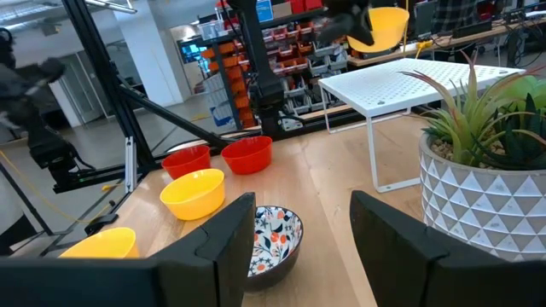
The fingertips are 0.191 metres off the table.
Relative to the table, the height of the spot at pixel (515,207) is 0.098 metres.
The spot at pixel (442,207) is 0.079 metres above the table.
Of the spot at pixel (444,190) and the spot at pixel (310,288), the spot at pixel (444,190) is higher.
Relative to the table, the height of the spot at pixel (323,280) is 0.000 metres.
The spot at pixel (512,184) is 0.118 metres above the table.
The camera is 0.252 metres above the table.
